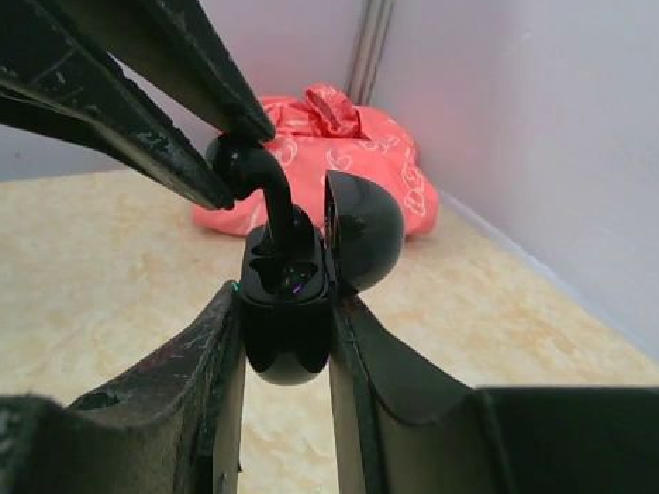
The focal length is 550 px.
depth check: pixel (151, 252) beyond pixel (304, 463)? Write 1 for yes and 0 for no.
1

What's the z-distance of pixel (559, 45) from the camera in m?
0.641 m

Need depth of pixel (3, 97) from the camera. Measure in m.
0.107 m

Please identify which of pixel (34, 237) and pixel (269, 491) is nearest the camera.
pixel (269, 491)

